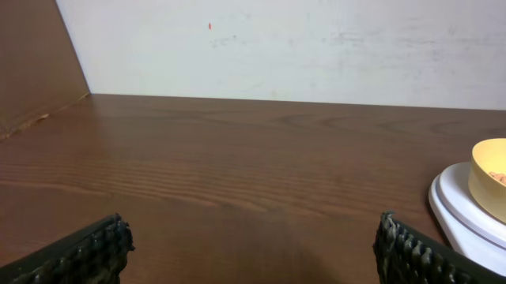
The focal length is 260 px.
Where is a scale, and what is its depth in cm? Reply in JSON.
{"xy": [475, 231], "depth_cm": 25.7}
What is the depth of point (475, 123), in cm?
50.6
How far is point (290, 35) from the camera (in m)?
0.540
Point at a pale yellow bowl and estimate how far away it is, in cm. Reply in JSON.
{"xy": [487, 189], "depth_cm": 25.6}
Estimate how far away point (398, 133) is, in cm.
47.7
